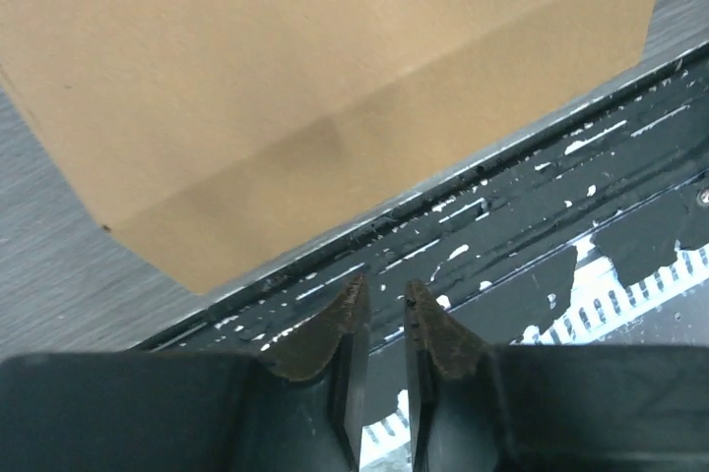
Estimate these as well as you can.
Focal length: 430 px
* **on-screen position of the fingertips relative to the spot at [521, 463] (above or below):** Above
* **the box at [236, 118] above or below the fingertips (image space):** Above
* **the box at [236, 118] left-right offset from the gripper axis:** Left by 57 millimetres
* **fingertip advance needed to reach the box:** 59 millimetres
